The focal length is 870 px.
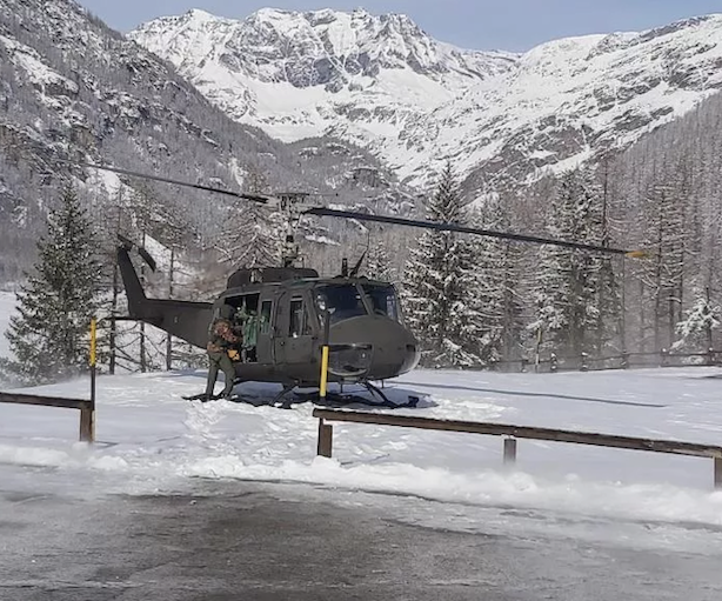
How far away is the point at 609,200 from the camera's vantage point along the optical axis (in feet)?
201

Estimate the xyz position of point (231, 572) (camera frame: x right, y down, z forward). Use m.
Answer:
(-1.03, 2.16, 6.96)

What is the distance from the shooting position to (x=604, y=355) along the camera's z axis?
55.7 m

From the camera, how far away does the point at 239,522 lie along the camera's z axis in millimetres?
8688

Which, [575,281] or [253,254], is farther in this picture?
[575,281]

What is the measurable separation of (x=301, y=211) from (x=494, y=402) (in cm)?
668

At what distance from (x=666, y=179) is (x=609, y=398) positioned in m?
54.7

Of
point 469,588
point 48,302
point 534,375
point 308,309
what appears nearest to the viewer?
point 469,588

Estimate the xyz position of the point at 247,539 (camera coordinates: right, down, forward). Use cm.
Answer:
(-104, 220, 805)

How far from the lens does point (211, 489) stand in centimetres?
1034

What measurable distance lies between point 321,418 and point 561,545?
4.49 meters

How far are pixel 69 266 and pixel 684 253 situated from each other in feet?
137

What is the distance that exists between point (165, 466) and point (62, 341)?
30.6m

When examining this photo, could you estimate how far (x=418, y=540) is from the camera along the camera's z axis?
819cm

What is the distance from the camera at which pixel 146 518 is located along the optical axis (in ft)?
28.8

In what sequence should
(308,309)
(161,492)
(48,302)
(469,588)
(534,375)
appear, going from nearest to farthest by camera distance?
1. (469,588)
2. (161,492)
3. (308,309)
4. (534,375)
5. (48,302)

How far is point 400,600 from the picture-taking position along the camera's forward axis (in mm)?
6348

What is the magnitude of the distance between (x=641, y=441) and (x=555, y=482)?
47.0 inches

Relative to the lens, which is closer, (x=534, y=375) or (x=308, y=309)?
(x=308, y=309)

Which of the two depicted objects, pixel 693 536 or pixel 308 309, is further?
pixel 308 309

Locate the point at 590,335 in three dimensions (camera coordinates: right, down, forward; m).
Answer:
(14.28, 2.19, 54.31)

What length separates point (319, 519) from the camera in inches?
352

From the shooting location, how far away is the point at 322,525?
28.5 ft
